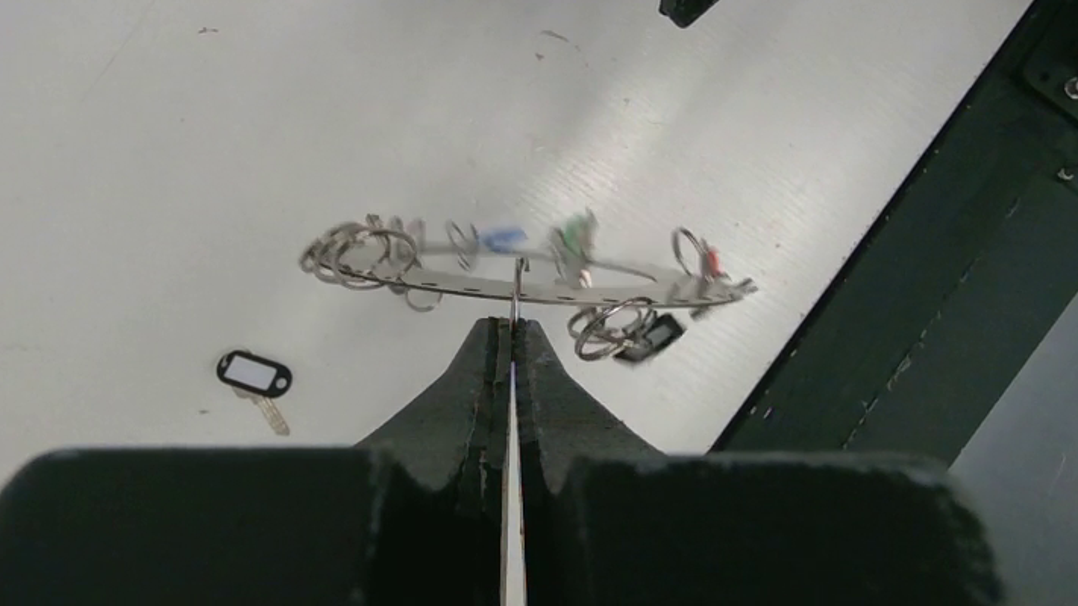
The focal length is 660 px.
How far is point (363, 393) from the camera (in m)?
0.413
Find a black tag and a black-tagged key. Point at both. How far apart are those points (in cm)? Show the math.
Black tag: pixel (250, 373), depth: about 40.3 cm
Black-tagged key: pixel (666, 329), depth: about 41.5 cm
Difference in the image plane: about 25.8 cm
Depth difference = 41.5 - 40.3 = 1.2 cm
Distance = sqrt(difference in the image plane^2 + depth difference^2) = sqrt(25.8^2 + 1.2^2) = 25.8 cm
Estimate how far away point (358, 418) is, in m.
0.414
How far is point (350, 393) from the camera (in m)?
0.413
